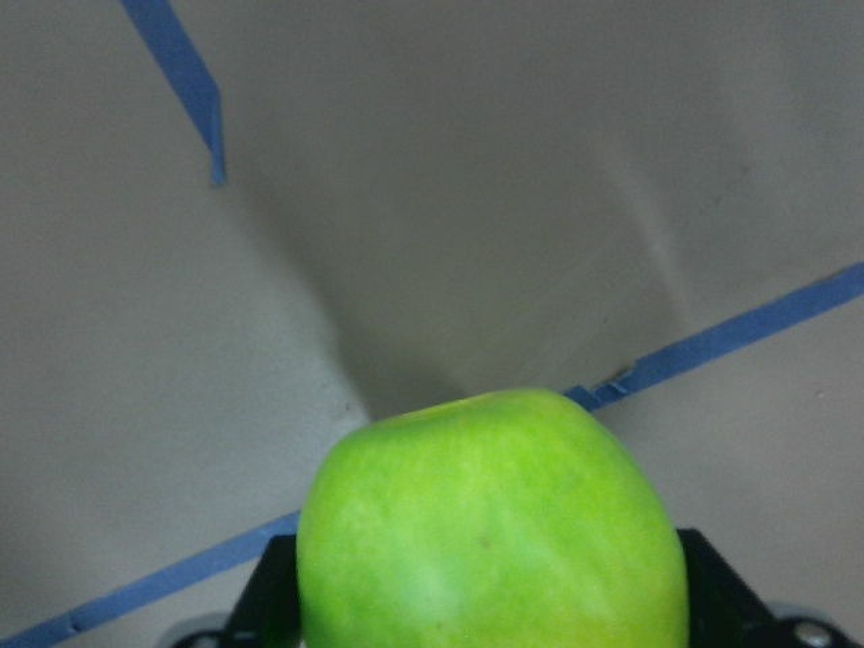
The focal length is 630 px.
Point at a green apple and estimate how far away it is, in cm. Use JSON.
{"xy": [490, 520], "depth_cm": 13.9}
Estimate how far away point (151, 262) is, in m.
0.167
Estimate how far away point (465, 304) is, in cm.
17.1
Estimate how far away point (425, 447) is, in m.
0.156
